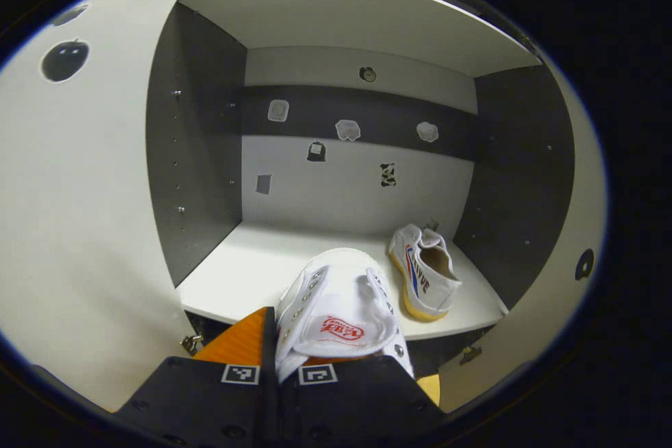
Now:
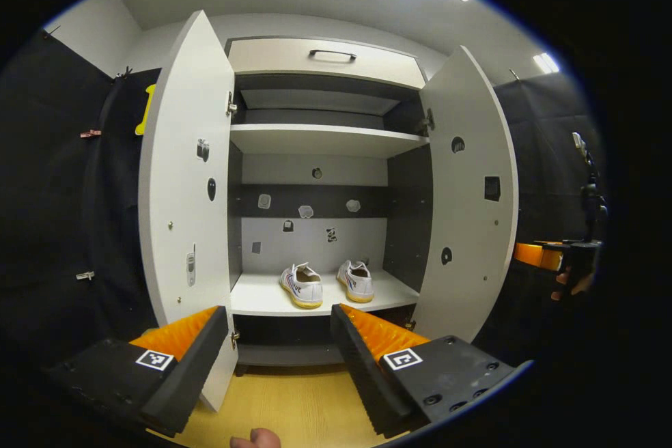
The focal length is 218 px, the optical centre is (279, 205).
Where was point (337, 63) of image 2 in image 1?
out of view
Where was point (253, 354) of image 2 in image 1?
hidden
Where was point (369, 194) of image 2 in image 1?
[451, 120]
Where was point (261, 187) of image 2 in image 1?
[275, 90]
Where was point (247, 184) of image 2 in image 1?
[252, 87]
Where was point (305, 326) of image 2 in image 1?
hidden
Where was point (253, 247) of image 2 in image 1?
[258, 183]
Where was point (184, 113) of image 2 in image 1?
out of view
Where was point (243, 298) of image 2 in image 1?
[215, 278]
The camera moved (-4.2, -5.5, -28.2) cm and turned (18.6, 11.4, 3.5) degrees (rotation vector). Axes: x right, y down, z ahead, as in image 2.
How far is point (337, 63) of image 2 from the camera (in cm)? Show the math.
In image 1: out of view, so can't triangulate
Depth by eye ≈ 40.3 cm
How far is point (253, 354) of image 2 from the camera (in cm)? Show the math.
In image 1: hidden, so can't triangulate
Depth by eye ≈ 45.7 cm
